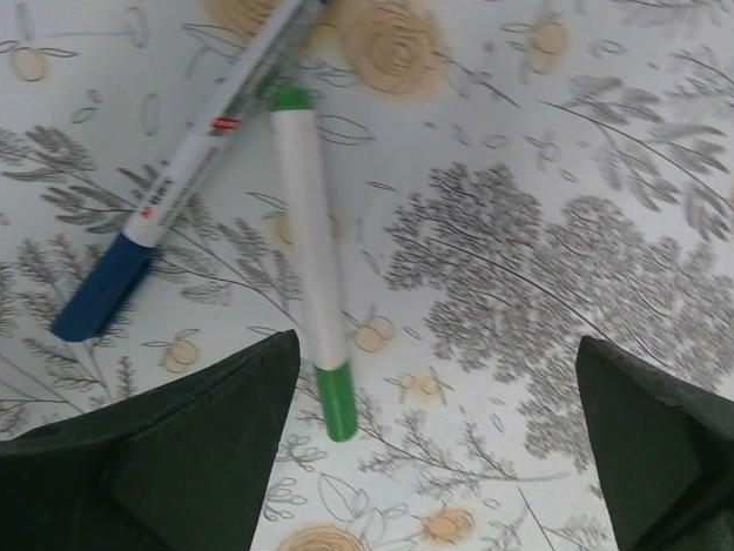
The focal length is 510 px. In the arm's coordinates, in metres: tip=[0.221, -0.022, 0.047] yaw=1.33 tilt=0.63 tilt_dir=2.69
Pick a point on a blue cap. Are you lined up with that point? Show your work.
Blue cap: pixel (85, 320)
Going straight down, the gripper lands at: (419, 310)
Gap right in the picture: about -0.109 m
Gap up in the picture: about 0.004 m
Picture right, in the arm's axes = (cos(yaw), sin(yaw)) = (cos(1.33), sin(1.33)) = (0.238, 0.971)
Picture up, in the arm's axes = (-sin(yaw), cos(yaw)) = (-0.971, 0.238)
Move = gap right * picture right + gap up * picture up = -0.109 * (0.238, 0.971) + 0.004 * (-0.971, 0.238) = (-0.030, -0.105) m
Goal = tip + move = (0.221, -0.022) + (-0.030, -0.105) = (0.191, -0.127) m
Distance to move = sqrt((-0.030)^2 + (-0.105)^2) = 0.109 m
Lined up (within 0.02 m)? 0.109 >= 0.02, so no
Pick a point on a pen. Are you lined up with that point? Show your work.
Pen: pixel (291, 114)
Going straight down, the gripper lands at: (419, 310)
Gap right in the picture: about -0.040 m
Gap up in the picture: about 0.067 m
Picture right, in the arm's axes = (cos(yaw), sin(yaw)) = (cos(1.33), sin(1.33)) = (0.238, 0.971)
Picture up, in the arm's axes = (-sin(yaw), cos(yaw)) = (-0.971, 0.238)
Move = gap right * picture right + gap up * picture up = -0.040 * (0.238, 0.971) + 0.067 * (-0.971, 0.238) = (-0.075, -0.023) m
Goal = tip + move = (0.221, -0.022) + (-0.075, -0.023) = (0.146, -0.045) m
Distance to move = sqrt((-0.075)^2 + (-0.023)^2) = 0.078 m
Lined up (within 0.02 m)? 0.078 >= 0.02, so no
